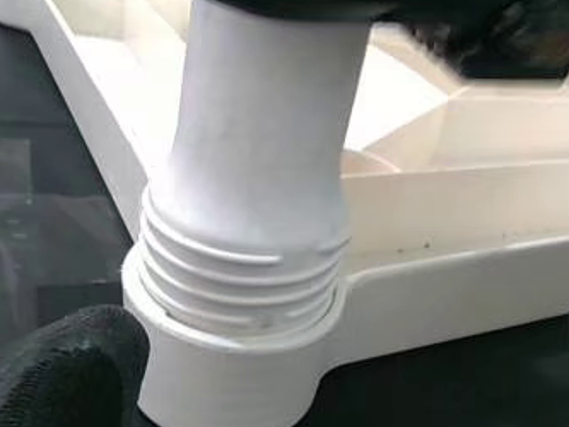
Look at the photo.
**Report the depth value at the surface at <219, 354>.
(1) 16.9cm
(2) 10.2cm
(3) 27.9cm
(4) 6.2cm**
(1)

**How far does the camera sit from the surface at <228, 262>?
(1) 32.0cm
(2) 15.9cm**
(2)

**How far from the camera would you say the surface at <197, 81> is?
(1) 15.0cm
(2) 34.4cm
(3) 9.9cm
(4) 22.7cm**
(1)

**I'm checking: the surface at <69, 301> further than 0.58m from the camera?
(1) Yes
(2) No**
(2)

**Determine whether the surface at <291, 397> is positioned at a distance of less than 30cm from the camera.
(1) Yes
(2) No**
(1)

